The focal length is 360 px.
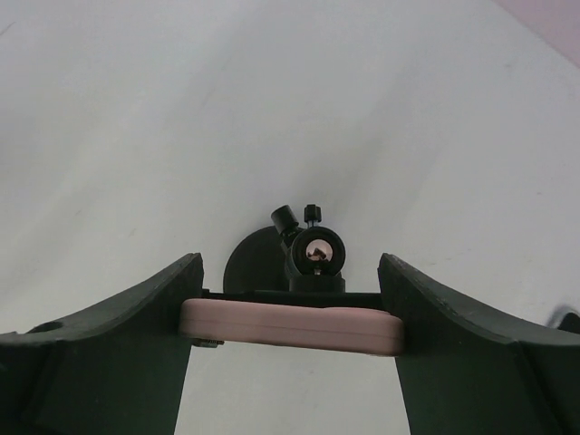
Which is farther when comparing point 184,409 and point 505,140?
point 505,140

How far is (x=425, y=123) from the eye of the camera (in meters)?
0.393

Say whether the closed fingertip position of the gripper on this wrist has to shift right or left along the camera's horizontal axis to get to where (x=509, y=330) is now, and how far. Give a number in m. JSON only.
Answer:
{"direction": "right", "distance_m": 0.044}

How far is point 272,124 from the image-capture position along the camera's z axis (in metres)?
0.371

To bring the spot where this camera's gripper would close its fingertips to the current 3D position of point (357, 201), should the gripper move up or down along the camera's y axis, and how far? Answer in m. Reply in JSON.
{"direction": "up", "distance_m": 0.036}

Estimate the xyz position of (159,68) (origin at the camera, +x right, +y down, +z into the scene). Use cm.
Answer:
(-13.9, -15.7, 36.4)

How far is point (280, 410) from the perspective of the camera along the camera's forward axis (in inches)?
13.27

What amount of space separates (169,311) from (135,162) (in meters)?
0.284

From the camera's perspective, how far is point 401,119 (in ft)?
1.279

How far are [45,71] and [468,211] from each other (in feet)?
1.517

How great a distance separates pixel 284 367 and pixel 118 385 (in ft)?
0.945

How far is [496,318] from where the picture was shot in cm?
8.0

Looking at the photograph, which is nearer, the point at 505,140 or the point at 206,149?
the point at 206,149

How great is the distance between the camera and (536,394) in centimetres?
5.6

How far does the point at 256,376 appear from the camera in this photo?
338mm

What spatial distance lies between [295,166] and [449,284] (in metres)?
0.205

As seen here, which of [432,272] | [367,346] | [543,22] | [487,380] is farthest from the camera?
[543,22]

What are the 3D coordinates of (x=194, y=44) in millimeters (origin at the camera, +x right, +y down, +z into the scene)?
(-105, -185, 372)

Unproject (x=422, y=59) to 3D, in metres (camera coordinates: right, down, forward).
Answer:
(0.147, -0.184, 0.402)

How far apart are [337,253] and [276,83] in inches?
10.21

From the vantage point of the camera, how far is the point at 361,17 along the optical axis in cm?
40.0

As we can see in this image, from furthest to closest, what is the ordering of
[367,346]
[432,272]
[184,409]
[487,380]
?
1. [432,272]
2. [184,409]
3. [367,346]
4. [487,380]

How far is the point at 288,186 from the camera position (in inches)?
14.38

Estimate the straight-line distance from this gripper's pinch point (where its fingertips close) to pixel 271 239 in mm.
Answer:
193

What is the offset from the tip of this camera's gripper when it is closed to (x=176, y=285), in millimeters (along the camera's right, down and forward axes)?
(-36, 4, -38)

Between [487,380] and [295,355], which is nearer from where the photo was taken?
[487,380]

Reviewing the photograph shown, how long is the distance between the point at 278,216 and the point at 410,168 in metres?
0.223
